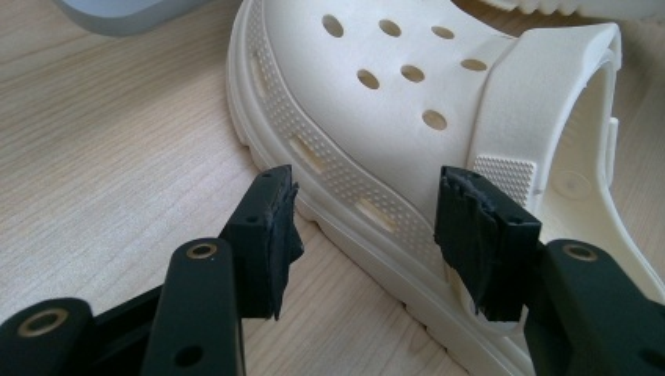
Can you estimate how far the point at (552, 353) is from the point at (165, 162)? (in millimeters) That's roughly 152 mm.
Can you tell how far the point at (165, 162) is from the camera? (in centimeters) Approximately 15.1 cm.
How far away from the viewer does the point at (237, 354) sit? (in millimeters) That's 48 mm.
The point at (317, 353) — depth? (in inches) 5.8 in, roughly.
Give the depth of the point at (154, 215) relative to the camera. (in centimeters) Its depth is about 14.3 cm.
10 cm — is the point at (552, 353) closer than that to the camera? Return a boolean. True
